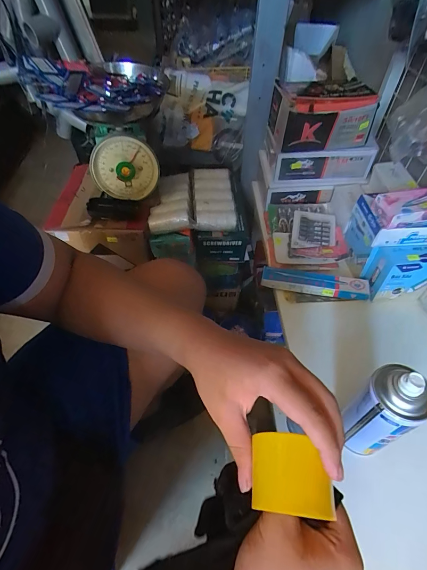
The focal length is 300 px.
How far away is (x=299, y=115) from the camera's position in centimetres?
61.7

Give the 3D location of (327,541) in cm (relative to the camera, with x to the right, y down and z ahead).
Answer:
(8.5, 19.2, 22.5)

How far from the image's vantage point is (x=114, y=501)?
1.180ft

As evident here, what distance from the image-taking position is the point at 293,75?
3.096 ft

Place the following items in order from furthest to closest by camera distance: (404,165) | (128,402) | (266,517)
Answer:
(404,165), (128,402), (266,517)

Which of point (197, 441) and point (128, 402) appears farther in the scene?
point (197, 441)

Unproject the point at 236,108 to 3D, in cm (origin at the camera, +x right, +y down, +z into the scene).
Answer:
(6.4, -49.9, 85.5)

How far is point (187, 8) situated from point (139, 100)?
1614mm

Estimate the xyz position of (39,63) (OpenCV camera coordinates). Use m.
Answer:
(-0.303, -0.385, 0.523)

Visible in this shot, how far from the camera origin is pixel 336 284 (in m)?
0.593

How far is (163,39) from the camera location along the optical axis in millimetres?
1793

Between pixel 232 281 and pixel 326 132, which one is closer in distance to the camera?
pixel 326 132

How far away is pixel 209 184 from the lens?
778 mm

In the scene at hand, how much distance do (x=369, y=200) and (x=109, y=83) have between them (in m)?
0.513

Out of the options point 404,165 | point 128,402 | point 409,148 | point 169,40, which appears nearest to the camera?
point 128,402

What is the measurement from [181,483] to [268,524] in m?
0.605

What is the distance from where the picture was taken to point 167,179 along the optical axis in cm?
80.3

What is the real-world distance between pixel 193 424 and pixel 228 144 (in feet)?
2.554

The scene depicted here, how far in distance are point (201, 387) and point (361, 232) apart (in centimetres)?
48.9

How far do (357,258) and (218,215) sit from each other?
1.029 ft

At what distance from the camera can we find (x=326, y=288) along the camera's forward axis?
59.6cm

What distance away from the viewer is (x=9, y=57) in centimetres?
62.2
